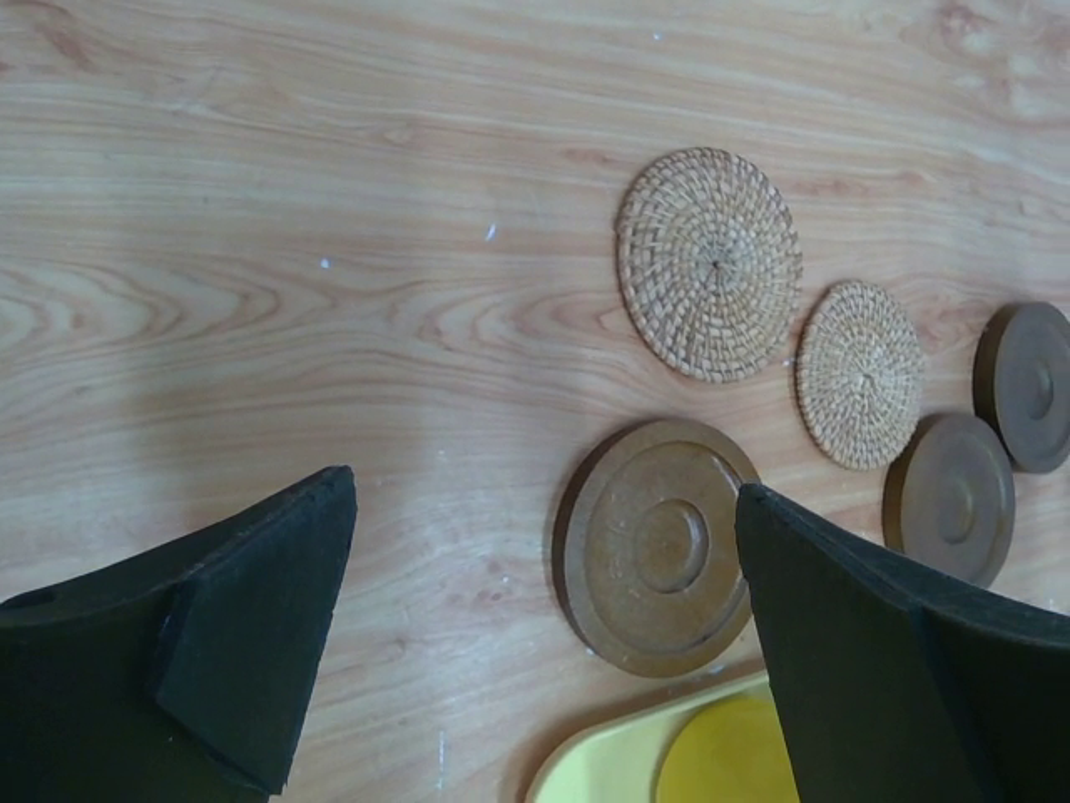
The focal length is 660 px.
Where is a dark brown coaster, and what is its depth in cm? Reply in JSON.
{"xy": [652, 586], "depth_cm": 27.8}
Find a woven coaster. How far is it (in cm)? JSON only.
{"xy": [708, 241], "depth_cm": 29.5}
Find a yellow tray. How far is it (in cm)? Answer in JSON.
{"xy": [611, 762], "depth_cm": 27.0}
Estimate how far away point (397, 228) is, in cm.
23.6
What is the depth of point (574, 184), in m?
0.269
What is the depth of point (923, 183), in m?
0.374
